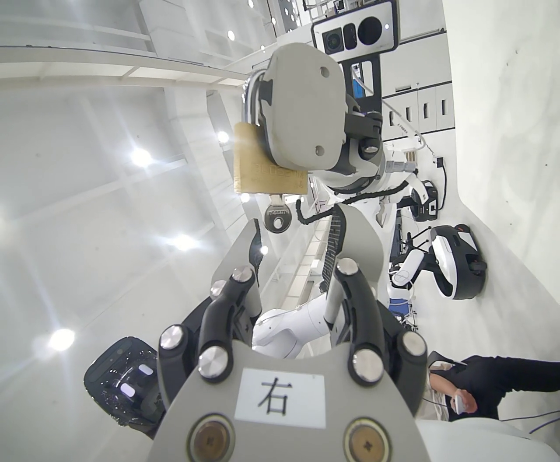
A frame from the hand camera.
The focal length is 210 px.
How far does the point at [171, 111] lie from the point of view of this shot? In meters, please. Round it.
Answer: 3.33 meters.
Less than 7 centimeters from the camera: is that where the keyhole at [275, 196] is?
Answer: No.
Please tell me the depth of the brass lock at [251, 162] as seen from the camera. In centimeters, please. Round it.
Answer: 12 centimeters.
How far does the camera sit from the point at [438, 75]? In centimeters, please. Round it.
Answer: 197 centimeters.
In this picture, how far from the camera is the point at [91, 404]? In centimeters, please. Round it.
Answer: 209 centimeters.
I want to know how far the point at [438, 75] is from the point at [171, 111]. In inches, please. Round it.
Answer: 143 inches.
